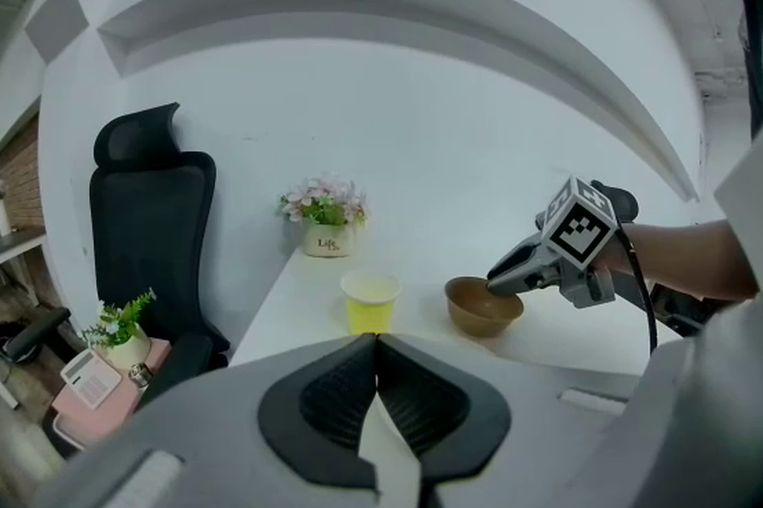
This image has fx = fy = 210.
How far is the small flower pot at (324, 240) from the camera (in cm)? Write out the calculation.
Actual size ≈ 11.4 cm
Opposite edges: (303, 239), (352, 243)
Size in pixels = √((352 - 303)² + (243 - 239)²) = 49 px
Depth = focal length × actual size / size in pixels = 210 × 11.4 / 49 = 48.9 cm
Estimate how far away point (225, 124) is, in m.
0.460
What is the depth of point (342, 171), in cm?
53.8
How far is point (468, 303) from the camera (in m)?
0.304
